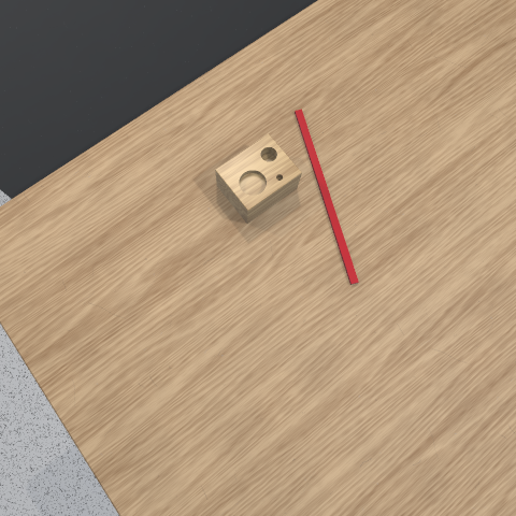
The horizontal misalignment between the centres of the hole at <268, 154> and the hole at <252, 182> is 3.8 centimeters.
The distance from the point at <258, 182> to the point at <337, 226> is 10.3 centimeters.
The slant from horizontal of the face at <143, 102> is 90 degrees.
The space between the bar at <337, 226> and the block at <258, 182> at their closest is 2.5 centimeters.
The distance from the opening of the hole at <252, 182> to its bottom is 0.7 centimeters.
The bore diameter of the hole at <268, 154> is 1.8 centimeters.
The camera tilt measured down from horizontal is 75 degrees.
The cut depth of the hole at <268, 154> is 1.5 centimeters.
